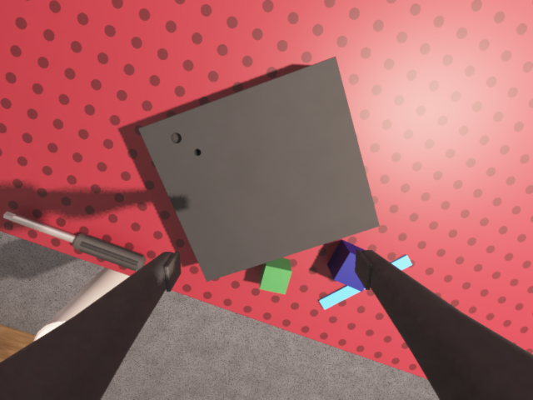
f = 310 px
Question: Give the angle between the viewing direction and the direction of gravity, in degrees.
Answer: 16 degrees

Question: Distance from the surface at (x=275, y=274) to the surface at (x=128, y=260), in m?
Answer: 0.166 m

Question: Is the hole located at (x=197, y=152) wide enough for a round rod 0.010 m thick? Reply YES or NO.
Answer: NO

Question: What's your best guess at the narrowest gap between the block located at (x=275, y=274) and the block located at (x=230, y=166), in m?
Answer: 0.014 m

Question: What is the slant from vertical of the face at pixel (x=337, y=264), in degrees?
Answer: 1 degree

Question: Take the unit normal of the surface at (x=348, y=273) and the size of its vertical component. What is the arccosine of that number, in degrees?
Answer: 0 degrees

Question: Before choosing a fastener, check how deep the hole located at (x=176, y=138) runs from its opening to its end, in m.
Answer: 0.006 m

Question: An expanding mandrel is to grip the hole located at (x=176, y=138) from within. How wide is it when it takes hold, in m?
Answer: 0.010 m

